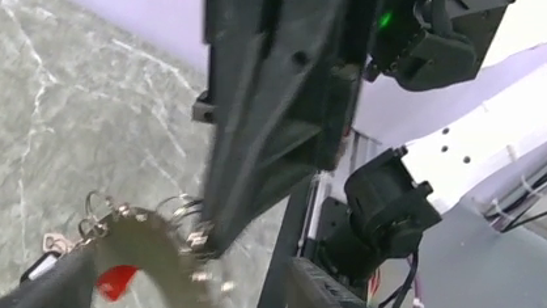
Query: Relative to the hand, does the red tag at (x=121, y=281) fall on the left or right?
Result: Left
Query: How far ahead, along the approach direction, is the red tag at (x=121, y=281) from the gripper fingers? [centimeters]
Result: 3.3 centimeters
